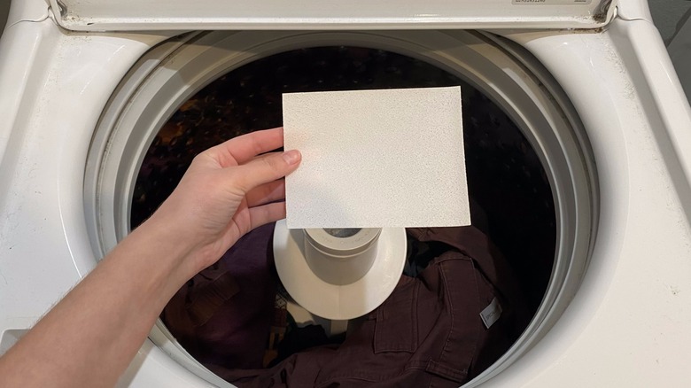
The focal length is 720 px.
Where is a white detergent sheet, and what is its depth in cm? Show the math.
Pixel: (376, 159)
Edges: (286, 149), (463, 159)
Apparent size = sqrt((463 - 286)^2 + (159 - 149)^2) = 177 px
Actual size ≈ 14.3 cm
Depth = focal length * actual size / apparent size = 720 * 14.3 / 177 = 58.2 cm
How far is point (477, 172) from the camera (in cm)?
80.6
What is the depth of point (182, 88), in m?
0.664
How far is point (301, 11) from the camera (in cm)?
56.6
